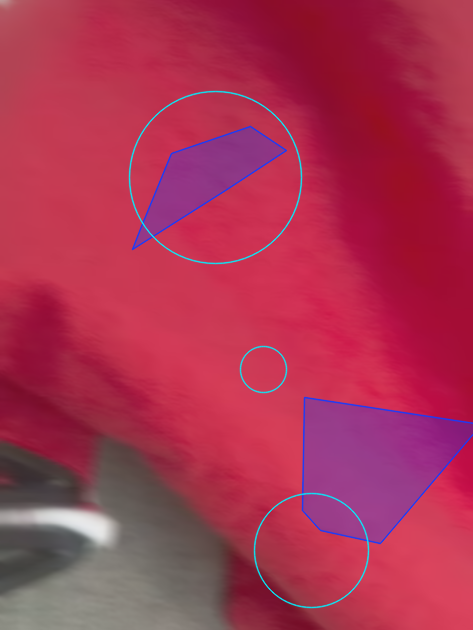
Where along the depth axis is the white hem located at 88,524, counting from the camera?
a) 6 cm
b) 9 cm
b
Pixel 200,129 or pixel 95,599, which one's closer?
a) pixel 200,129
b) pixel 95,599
b
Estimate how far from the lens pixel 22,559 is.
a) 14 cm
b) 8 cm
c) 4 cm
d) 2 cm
b
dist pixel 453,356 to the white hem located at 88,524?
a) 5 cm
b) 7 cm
b
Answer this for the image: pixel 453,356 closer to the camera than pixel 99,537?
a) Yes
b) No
b
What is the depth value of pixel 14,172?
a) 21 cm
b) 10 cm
b
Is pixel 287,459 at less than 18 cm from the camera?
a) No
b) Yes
b
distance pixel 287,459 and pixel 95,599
4 cm
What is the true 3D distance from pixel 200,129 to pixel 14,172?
4 cm
